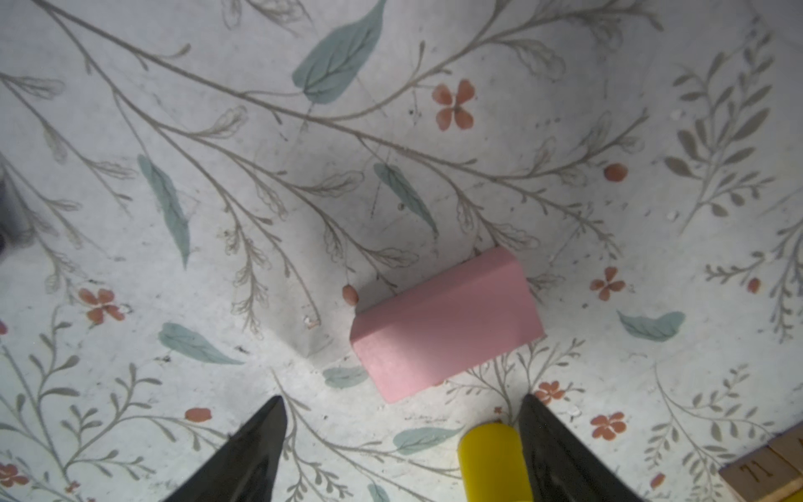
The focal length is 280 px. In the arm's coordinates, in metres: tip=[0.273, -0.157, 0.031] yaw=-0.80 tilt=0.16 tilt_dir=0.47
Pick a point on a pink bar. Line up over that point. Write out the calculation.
Pink bar: at (466, 316)
Where the gripper would land: (398, 397)
Offset right in the picture ≈ 0.022 m
Offset up in the picture ≈ 0.030 m
Picture right, in the arm's axes = (cos(yaw), sin(yaw)) = (cos(-0.80), sin(-0.80)) = (0.697, -0.717)
Picture up, in the arm's axes = (-sin(yaw), cos(yaw)) = (0.717, 0.697)
Move = offset right × picture right + offset up × picture up = 0.022 × (0.697, -0.717) + 0.030 × (0.717, 0.697) = (0.037, 0.005) m
Target = tip + move = (0.273, -0.157) + (0.037, 0.005) = (0.310, -0.152) m
Distance to move = √(0.037² + 0.005²) = 0.037 m
Lined up before moving (within 0.02 m)? 0.037 ≥ 0.02, so no
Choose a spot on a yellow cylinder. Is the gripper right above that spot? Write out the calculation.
Yellow cylinder: at (489, 448)
Where the gripper would land: (398, 397)
Offset right in the picture ≈ 0.038 m
Offset up in the picture ≈ -0.030 m
Picture right, in the arm's axes = (cos(yaw), sin(yaw)) = (cos(-0.80), sin(-0.80)) = (0.697, -0.717)
Picture up, in the arm's axes = (-sin(yaw), cos(yaw)) = (0.717, 0.697)
Move = offset right × picture right + offset up × picture up = 0.038 × (0.697, -0.717) + (-0.030) × (0.717, 0.697) = (0.005, -0.048) m
Target = tip + move = (0.273, -0.157) + (0.005, -0.048) = (0.278, -0.205) m
Distance to move = √(0.005² + (-0.048)²) = 0.048 m
Lined up (within 0.02 m)? 0.048 ≥ 0.02, so no
